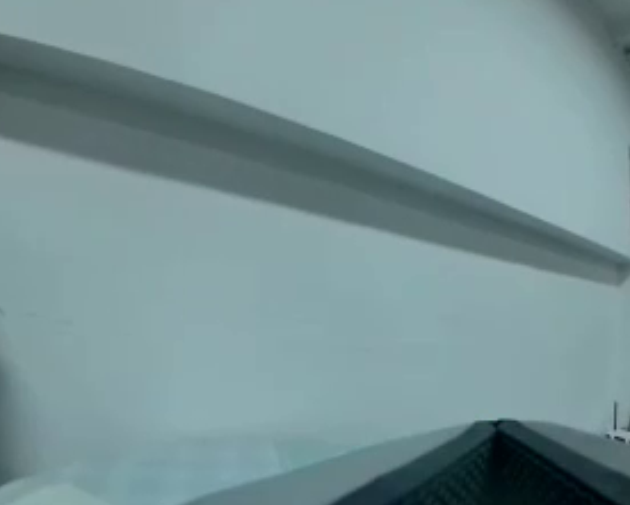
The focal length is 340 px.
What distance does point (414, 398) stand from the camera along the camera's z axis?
0.985m

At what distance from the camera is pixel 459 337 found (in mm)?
1062

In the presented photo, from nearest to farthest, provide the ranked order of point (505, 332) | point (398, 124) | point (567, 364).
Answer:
point (398, 124), point (505, 332), point (567, 364)

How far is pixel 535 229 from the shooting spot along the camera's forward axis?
3.956 feet

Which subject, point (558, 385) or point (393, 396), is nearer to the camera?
point (393, 396)

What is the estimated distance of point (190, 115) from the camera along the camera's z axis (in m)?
0.847

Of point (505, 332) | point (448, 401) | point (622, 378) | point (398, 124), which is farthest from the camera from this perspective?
point (622, 378)

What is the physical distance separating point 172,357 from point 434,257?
2.518 ft

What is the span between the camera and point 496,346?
3.648 feet

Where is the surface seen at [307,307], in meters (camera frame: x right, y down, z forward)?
(-0.023, 0.137, 0.912)

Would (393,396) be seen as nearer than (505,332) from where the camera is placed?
Yes

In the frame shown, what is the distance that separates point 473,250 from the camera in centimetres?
111.2

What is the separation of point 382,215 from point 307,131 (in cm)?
33.4

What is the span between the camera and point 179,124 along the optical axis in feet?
2.778

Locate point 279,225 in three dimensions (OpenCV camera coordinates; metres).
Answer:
(-0.088, -0.067, 0.911)

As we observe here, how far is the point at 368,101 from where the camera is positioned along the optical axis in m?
0.852

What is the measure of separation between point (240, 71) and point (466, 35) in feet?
2.517

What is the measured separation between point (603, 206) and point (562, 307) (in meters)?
0.556

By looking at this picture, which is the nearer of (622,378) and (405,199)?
(405,199)

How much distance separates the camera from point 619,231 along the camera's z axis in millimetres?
1283

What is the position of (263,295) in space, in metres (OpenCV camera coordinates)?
(-0.124, 0.102, 0.882)

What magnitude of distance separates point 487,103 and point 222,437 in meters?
1.219

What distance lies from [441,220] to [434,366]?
1.574 ft
